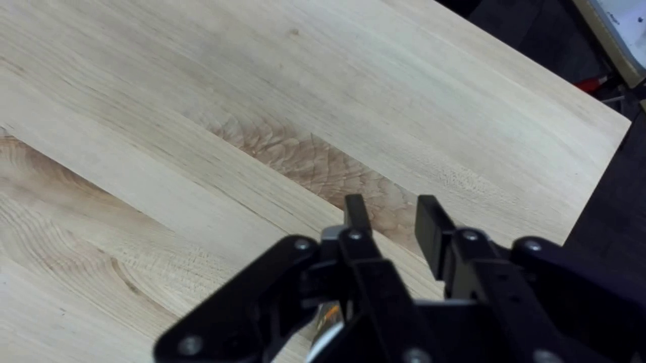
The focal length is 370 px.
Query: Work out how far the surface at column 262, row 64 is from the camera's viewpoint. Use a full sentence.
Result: Looking through the camera, the surface at column 262, row 64 is about 30.8 centimeters away.
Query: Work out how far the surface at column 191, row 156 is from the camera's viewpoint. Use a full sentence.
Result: Looking through the camera, the surface at column 191, row 156 is about 30.5 centimeters away.
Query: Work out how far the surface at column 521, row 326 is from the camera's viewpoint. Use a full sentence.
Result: Looking through the camera, the surface at column 521, row 326 is about 7.7 centimeters away.
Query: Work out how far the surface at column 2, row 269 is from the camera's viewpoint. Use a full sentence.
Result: Looking through the camera, the surface at column 2, row 269 is about 29.7 centimeters away.
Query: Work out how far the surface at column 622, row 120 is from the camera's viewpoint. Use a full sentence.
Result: Looking through the camera, the surface at column 622, row 120 is about 31.8 centimeters away.
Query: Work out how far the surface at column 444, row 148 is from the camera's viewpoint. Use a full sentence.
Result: Looking through the camera, the surface at column 444, row 148 is about 31.2 centimeters away.
